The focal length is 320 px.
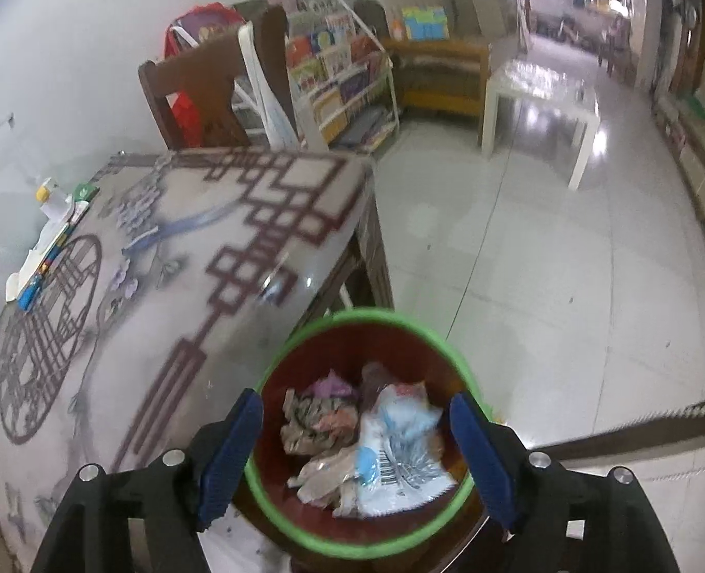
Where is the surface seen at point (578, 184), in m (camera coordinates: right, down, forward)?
(1.108, -0.535, 1.230)

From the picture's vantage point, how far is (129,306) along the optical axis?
319 mm

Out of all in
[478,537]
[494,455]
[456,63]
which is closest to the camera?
[494,455]

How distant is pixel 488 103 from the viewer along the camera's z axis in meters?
1.221

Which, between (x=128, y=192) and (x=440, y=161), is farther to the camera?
(x=440, y=161)

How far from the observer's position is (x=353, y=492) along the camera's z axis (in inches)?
10.96

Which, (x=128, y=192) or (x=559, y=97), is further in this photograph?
(x=559, y=97)

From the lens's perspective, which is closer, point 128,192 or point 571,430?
point 128,192

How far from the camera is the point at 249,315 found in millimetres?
274

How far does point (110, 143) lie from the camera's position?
72.0cm

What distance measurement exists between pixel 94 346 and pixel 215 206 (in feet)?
0.789

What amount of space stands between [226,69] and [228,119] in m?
0.109

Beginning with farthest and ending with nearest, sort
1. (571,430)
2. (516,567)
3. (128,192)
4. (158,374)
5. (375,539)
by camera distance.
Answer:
(571,430) > (128,192) > (158,374) > (375,539) > (516,567)

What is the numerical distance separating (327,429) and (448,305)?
81.7 centimetres

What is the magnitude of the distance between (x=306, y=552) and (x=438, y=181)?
146.5cm

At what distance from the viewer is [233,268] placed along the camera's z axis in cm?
30.8

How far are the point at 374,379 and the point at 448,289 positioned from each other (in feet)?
2.590

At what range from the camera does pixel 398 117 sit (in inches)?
64.00

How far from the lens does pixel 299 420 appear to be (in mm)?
339

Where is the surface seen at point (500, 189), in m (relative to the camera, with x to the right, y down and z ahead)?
(0.682, -0.466, 1.327)

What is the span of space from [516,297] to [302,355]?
36.91 inches

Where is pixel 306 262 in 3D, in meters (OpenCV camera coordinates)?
(-0.043, -0.023, 0.302)

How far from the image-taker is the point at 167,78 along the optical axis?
45.4 cm
